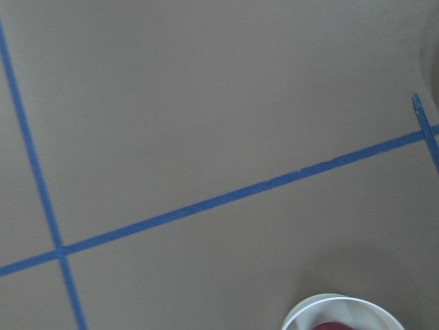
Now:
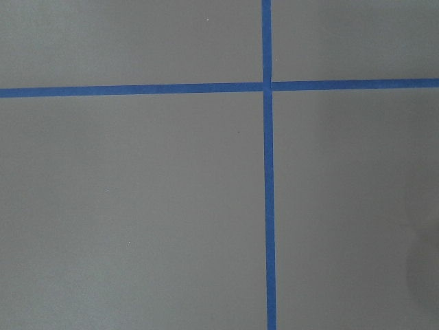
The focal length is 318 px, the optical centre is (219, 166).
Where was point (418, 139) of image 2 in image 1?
[218, 262]
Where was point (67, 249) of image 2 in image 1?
out of view
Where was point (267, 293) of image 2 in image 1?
out of view
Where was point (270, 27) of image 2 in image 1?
[49, 194]
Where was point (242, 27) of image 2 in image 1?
[24, 201]
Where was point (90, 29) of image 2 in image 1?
out of view
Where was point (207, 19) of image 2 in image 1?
out of view
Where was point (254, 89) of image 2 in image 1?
[49, 257]
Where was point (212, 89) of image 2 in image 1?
[12, 267]
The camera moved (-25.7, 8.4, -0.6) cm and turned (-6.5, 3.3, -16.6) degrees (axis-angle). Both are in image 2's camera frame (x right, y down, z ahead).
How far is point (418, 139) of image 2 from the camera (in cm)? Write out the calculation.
In image 1: (218, 262)
Lens distortion: small
Without the rotation = (218, 262) rotated by (6.5, -3.3, 16.6) degrees = (178, 218)
Shift in x = 178 - 418 = -240 px
Pixels from centre = 178 - 219 = -41 px
Depth = (focal length * move right - pixels from centre * move ahead) / shift = (318 * (-25.7) - (-41) * (-0.6)) / (-240) = (-8172.6 - 24.6) / (-240) = -8197.2 / (-240) = 34.2 cm
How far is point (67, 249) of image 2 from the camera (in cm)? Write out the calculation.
In image 1: out of view, so can't triangulate
Depth by eye ~ 35.8 cm
